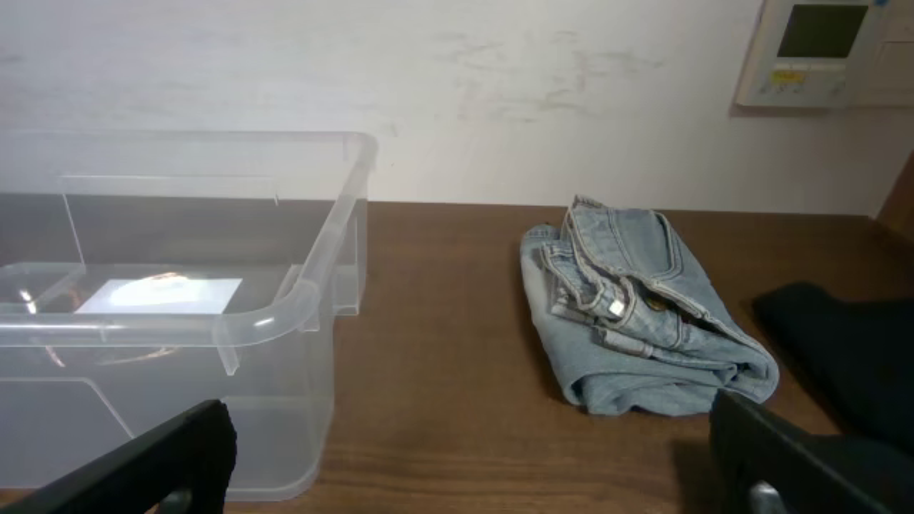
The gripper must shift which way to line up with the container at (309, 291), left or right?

Left.

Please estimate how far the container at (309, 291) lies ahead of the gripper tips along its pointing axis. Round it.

10 cm.

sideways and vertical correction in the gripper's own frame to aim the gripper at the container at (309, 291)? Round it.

Left 6 cm, down 3 cm.

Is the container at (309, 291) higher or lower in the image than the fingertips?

Higher.

